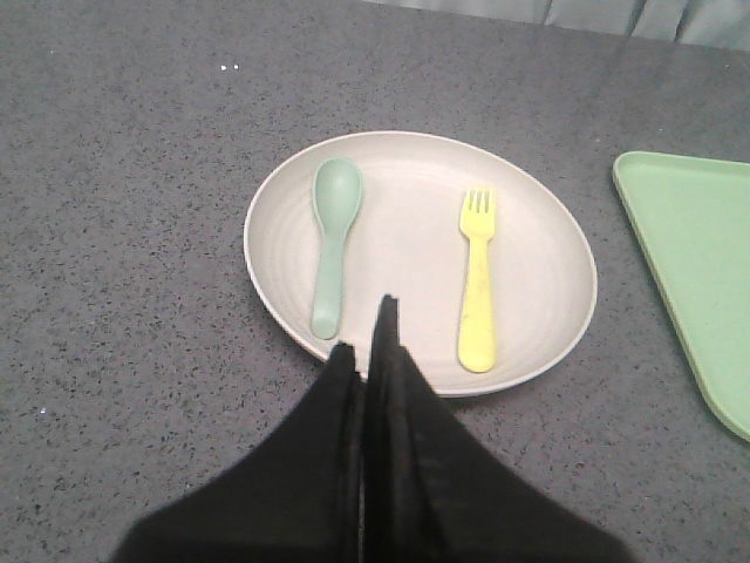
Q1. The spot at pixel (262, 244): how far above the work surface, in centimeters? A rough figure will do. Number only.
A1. 2

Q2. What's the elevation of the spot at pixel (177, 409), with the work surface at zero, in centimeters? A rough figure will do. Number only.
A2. 0

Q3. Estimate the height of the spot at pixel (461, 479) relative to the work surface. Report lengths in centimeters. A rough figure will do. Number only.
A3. 22

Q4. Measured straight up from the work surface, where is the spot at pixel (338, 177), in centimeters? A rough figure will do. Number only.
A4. 2

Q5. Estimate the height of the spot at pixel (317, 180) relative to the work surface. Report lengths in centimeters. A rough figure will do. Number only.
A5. 2

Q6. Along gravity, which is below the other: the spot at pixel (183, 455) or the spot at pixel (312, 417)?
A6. spot at pixel (183, 455)

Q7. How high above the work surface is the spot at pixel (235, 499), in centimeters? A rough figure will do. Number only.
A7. 22

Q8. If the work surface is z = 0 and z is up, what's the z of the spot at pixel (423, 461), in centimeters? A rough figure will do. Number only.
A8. 21

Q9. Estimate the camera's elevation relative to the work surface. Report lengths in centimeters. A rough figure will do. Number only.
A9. 29

